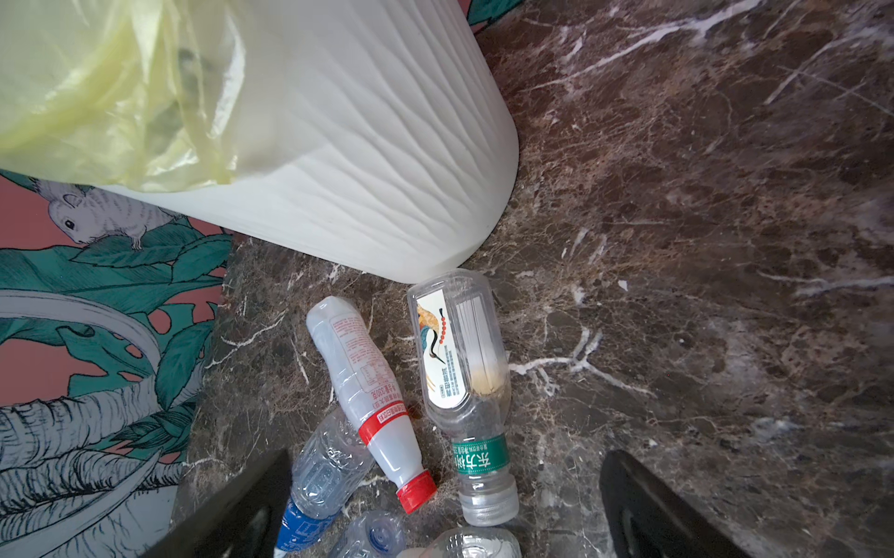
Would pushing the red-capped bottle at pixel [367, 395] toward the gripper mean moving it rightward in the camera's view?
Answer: yes
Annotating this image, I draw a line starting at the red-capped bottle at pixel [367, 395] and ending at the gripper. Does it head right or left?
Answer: right
